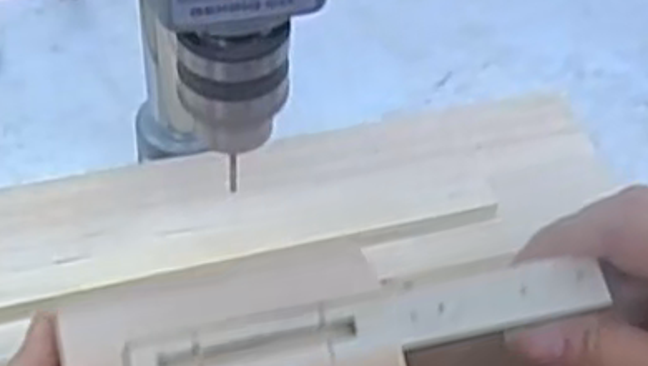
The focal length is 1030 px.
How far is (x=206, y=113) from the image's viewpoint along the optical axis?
0.307 m

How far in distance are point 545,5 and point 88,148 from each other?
0.903ft

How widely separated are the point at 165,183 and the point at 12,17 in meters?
0.178

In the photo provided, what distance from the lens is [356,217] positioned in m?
0.462

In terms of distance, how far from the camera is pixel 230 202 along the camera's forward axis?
462mm

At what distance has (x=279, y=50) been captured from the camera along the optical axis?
0.298m

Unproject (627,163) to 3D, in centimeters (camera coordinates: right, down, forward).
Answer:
(15.1, -0.9, 54.1)

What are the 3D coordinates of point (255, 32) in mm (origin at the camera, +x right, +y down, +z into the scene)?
(-19, -41, 288)

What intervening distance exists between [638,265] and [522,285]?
35 millimetres

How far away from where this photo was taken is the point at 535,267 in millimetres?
331

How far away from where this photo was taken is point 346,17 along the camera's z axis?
1.948ft

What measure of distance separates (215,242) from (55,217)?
0.242 feet

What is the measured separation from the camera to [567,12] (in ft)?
2.008

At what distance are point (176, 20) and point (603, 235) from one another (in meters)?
0.149

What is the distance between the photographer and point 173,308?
31.4 centimetres

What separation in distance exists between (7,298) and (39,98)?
0.530 ft

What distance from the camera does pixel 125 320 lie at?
30.8 centimetres

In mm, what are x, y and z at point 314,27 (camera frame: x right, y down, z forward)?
(-6, -86, 585)
